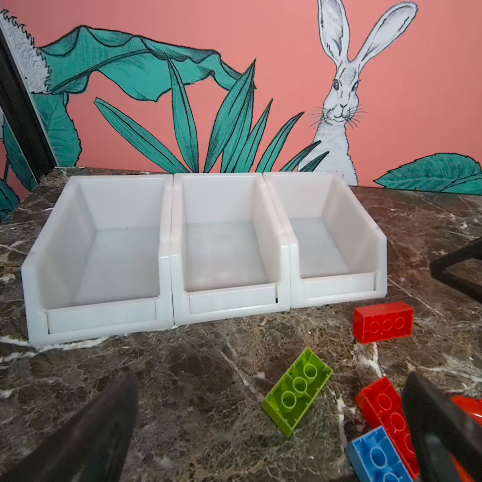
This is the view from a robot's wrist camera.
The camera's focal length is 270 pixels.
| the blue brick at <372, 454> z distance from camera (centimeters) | 22 |
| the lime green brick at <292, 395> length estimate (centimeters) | 7 |
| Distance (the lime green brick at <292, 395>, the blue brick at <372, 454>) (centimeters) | 7 |
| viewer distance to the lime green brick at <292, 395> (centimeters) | 24 |
